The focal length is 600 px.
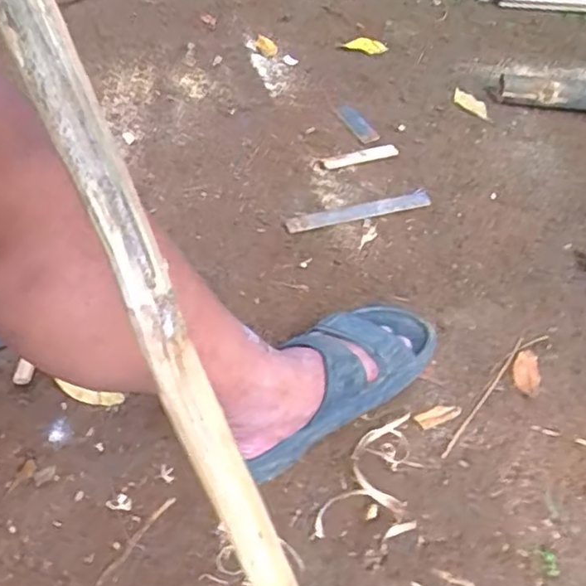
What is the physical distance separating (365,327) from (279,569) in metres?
0.38

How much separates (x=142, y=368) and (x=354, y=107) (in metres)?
0.81

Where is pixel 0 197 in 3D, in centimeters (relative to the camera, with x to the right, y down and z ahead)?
(-17.5, -5.7, 34.6)

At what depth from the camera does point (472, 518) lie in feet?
2.04

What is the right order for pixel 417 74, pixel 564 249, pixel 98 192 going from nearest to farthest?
pixel 98 192 → pixel 564 249 → pixel 417 74

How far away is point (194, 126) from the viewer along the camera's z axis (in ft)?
3.32

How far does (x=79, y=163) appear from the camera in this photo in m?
0.24

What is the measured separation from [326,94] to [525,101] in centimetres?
36.9

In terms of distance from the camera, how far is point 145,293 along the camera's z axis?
0.27 meters

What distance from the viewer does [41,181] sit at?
35.2 centimetres

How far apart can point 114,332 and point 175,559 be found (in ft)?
0.90

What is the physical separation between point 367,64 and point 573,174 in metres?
0.46

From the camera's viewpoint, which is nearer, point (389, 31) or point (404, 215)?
point (404, 215)

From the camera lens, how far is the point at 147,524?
583mm

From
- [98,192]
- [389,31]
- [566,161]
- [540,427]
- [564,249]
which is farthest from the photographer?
[389,31]

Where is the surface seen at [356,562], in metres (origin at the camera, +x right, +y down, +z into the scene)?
(0.059, 0.253, 0.581)

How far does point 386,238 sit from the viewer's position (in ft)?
2.89

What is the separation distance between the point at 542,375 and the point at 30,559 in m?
0.59

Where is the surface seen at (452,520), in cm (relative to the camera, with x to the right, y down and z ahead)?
(15.9, 22.6, 61.9)

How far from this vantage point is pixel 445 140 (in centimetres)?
104.2

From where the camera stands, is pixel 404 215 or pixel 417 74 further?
pixel 417 74

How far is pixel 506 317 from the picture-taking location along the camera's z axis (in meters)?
0.80

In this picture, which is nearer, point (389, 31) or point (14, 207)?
point (14, 207)
